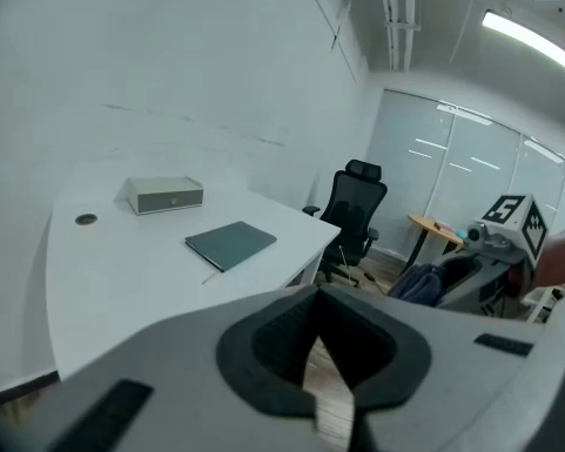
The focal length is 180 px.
I'd like the distance from the camera to the spot at pixel (388, 85). I need it in millimetres. No need to be exact.
=> 1705 mm
Point to the notebook, then give the depth in millimetres.
=> (229, 244), 455 mm
Point to the small grey box, then give the depth in millimetres.
=> (165, 194), 513 mm
Estimate how far from the lens the black office chair seen at (350, 211) is. I need it in millimetres. No need to be exact.
=> 1490 mm
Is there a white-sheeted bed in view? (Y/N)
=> N
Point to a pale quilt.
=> I can't see the pale quilt here.
